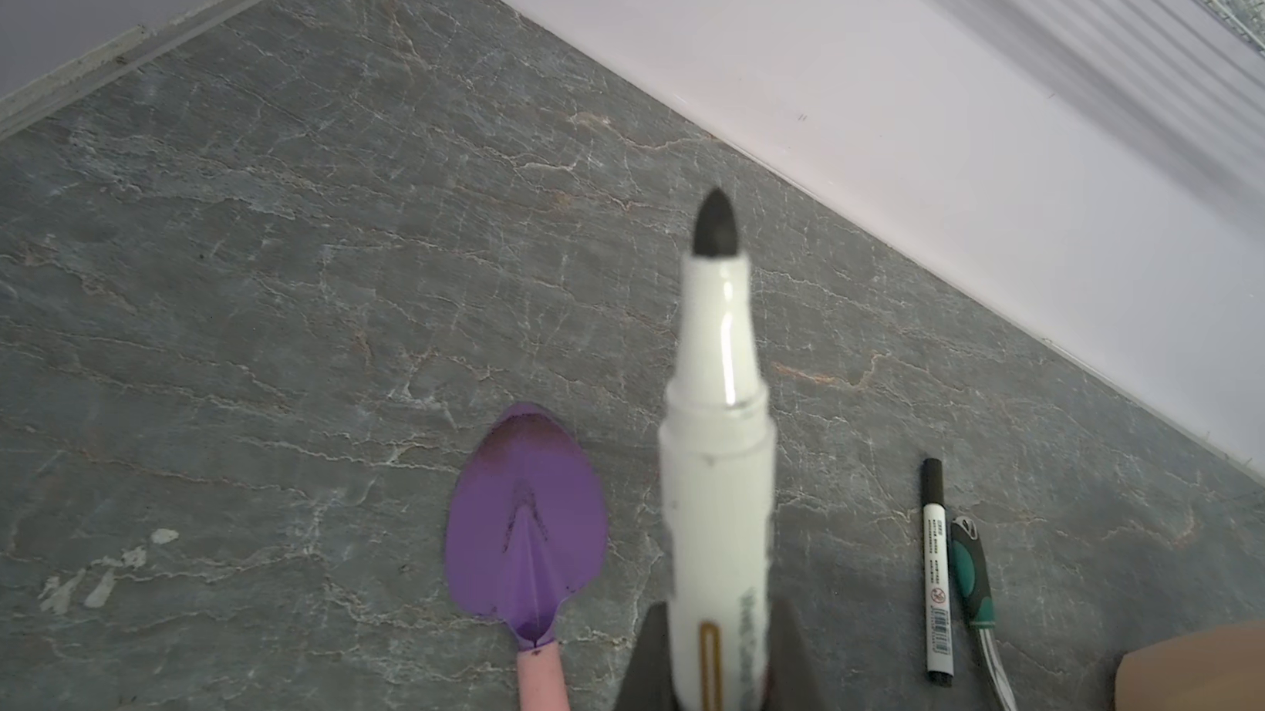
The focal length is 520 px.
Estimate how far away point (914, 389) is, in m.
0.432
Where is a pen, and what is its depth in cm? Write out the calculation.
Pixel: (705, 685)
Endpoints: (662, 499), (773, 499)
Size in the image = 773 - 662 = 111 px
Real size ~ 1.2 cm
Depth = focal length * real size / size in the image = 520 * 1.2 / 111 = 5.6 cm
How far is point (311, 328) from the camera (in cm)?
25.9
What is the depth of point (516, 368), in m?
0.294
